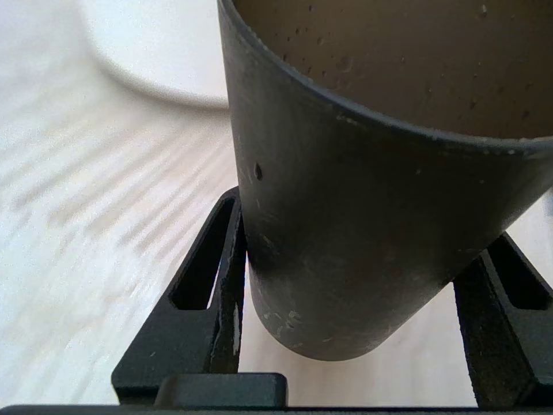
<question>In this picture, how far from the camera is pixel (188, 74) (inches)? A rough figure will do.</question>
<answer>9 inches</answer>
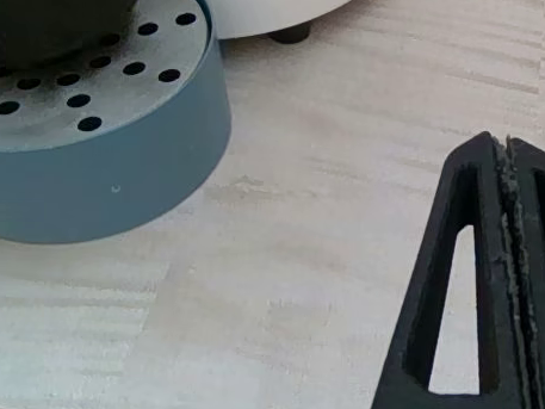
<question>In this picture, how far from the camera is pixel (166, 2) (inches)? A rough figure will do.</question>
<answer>13 inches</answer>
